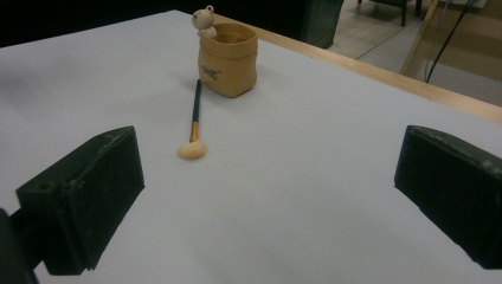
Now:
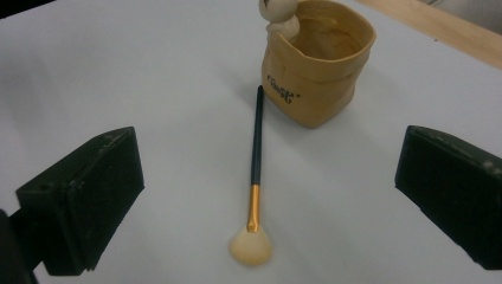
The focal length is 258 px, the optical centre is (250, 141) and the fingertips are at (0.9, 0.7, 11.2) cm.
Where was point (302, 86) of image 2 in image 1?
[221, 64]
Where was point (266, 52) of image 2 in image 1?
[199, 52]
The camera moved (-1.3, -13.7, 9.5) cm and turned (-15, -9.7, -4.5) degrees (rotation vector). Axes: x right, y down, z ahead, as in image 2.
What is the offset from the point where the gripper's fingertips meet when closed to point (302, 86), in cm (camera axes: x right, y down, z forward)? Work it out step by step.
Same point in image 1: (221, 64)
Lens distortion: small
Without the rotation = (221, 64) rotated by (15, 9.7, 4.5) degrees = (274, -18)
Parallax in y = -18 − 86 = -104 px
Pixels from centre = -18 − 141 = -159 px
Depth = (focal length × move down − pixels from centre × move ahead) ÷ parallax = (258 × (-13.7) − (-159) × 9.5) ÷ (-104) = (-3534.6 − (-1510.5)) ÷ (-104) = -2024.1 ÷ (-104) = 19.5 cm
Right of the camera = (x − centre x) × depth ÷ focal length = (302 − 250) × 19.5 ÷ 258 = 3.9 cm
Down from the camera = (y − centre y) × depth ÷ focal length = (86 − 141) × 19.5 ÷ 258 = -4.2 cm
Offset = (right, down, depth) − fingertips = (3.9, -4.2, 19.5) − (0.9, 0.7, 11.2) = (3.0, -4.9, 8.3) cm
Between the fingers? no
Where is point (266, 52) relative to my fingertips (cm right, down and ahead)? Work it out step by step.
Same point in image 1: (199, 52)
Lens distortion: small
Without the rotation = (199, 52) rotated by (15, 9.7, 4.5) degrees = (250, -33)
Parallax in y = -33 − 52 = -85 px
Pixels from centre = -33 − 141 = -174 px
Depth = (focal length × move down − pixels from centre × move ahead) ÷ parallax = (258 × (-13.7) − (-174) × 9.5) ÷ (-85) = (-3534.6 − (-1653)) ÷ (-85) = -1881.6 ÷ (-85) = 22.1 cm
Right of the camera = (x − centre x) × depth ÷ focal length = (266 − 250) × 22.1 ÷ 258 = 1.4 cm
Down from the camera = (y − centre y) × depth ÷ focal length = (52 − 141) × 22.1 ÷ 258 = -7.6 cm
Offset = (right, down, depth) − fingertips = (1.4, -7.6, 22.1) − (0.9, 0.7, 11.2) = (0.5, -8.3, 10.9) cm
Between the fingers? no
